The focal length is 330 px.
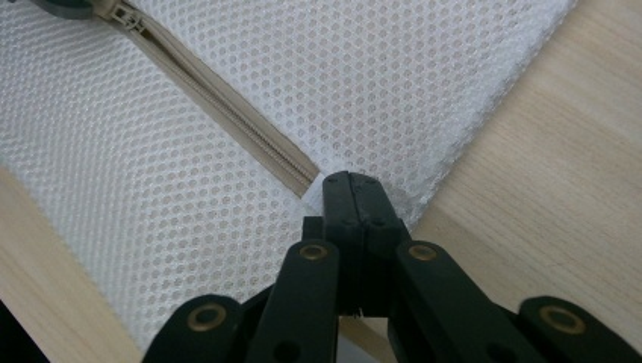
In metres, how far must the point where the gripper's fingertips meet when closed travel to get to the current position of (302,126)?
0.03

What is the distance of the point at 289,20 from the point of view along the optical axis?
0.426 ft

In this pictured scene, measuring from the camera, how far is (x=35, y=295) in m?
0.14

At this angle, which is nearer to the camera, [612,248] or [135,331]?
[612,248]

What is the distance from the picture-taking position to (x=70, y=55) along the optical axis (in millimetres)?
151

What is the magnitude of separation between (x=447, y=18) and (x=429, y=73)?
0.02 m

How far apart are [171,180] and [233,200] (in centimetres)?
2.8

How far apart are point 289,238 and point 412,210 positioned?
0.124 ft

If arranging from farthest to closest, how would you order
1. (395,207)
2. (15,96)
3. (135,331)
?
1. (15,96)
2. (135,331)
3. (395,207)

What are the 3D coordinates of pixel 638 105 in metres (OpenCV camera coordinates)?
(0.099, -0.024, 0.102)

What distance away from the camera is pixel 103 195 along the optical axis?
135 millimetres

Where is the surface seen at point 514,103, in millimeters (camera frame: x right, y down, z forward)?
(64, -26, 109)

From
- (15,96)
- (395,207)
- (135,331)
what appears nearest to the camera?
(395,207)

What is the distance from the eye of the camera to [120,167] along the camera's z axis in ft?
0.44

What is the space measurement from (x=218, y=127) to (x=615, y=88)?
5.39 inches

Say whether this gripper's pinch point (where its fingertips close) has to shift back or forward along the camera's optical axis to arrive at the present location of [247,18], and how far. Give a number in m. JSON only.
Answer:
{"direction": "forward", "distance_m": 0.021}

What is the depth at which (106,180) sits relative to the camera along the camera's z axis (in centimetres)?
13.5

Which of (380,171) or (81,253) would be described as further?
(81,253)

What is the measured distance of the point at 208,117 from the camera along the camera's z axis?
5.20 inches

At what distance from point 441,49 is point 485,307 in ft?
0.31

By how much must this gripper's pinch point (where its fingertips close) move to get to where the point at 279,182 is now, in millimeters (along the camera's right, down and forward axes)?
(-23, -6, 2)

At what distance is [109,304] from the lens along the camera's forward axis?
12.7 centimetres

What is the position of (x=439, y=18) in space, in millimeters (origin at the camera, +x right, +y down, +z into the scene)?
(43, -58, 118)

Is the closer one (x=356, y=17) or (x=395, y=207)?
(x=395, y=207)

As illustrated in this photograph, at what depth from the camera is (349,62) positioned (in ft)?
0.40

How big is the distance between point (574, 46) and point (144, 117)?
0.527 feet

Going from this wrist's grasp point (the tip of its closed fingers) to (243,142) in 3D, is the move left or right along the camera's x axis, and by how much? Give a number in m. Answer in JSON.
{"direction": "left", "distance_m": 0.039}
